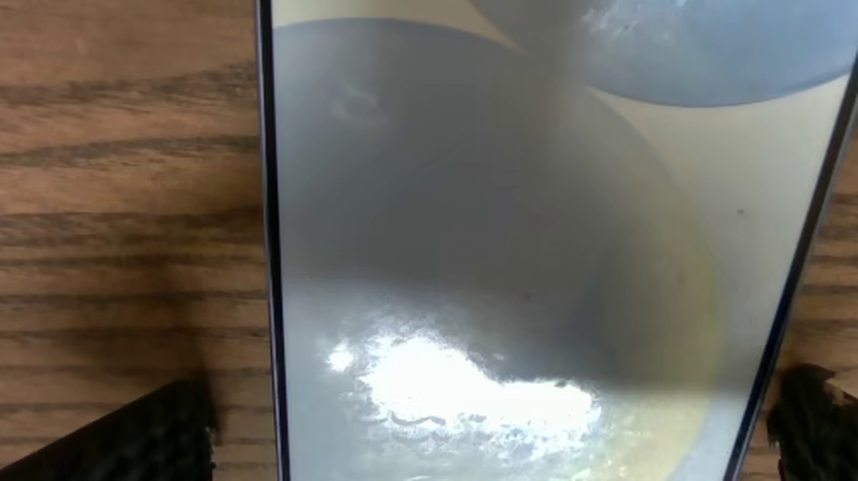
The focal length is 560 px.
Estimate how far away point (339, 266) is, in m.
0.082
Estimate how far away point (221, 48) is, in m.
0.075
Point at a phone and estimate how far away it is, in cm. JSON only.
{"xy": [562, 77], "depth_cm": 7.2}
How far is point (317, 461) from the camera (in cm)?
9.5
